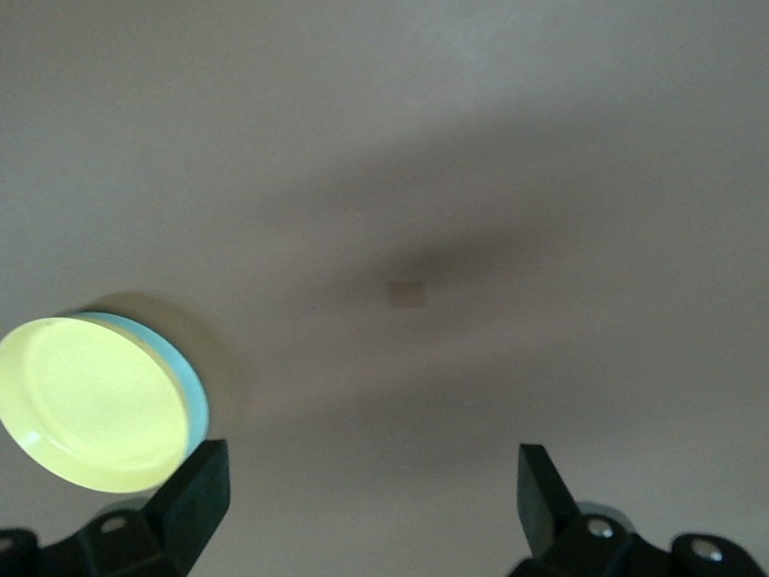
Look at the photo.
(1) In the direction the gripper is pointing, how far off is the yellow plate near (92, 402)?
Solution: approx. 11.0 inches
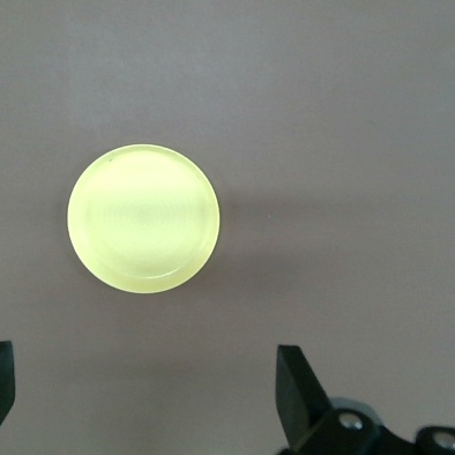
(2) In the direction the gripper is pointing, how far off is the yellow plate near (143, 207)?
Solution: approx. 15.6 inches
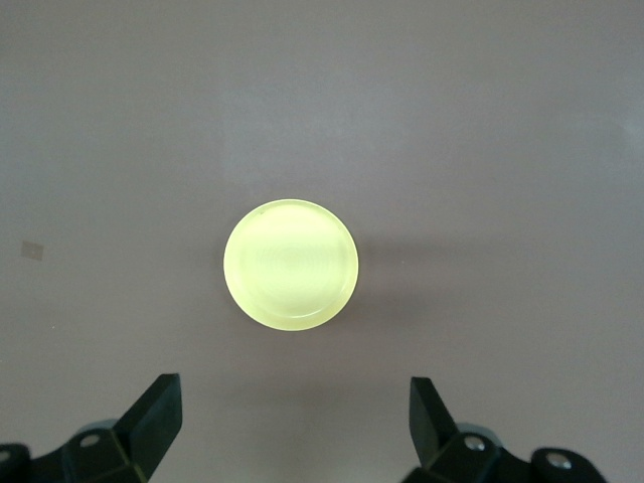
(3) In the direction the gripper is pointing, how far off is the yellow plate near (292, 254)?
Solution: approx. 15.3 inches
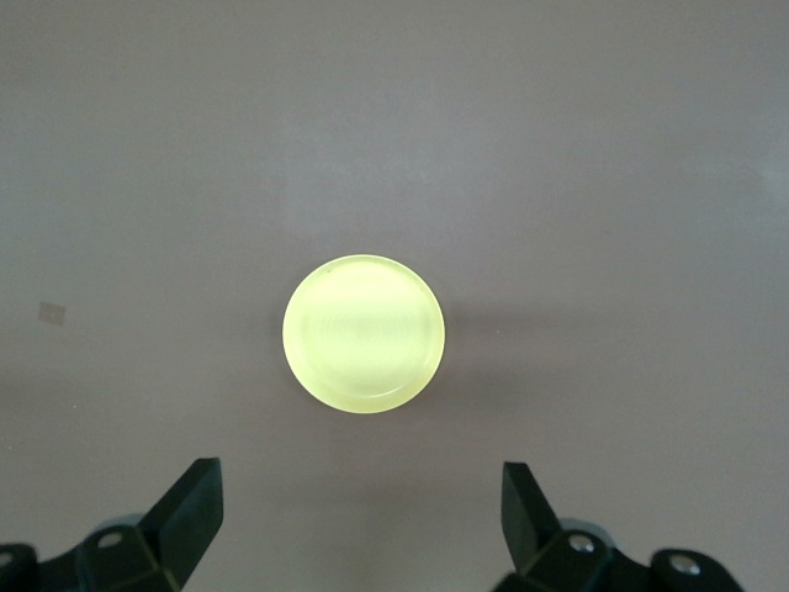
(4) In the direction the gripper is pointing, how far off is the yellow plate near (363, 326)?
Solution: approx. 15.6 inches
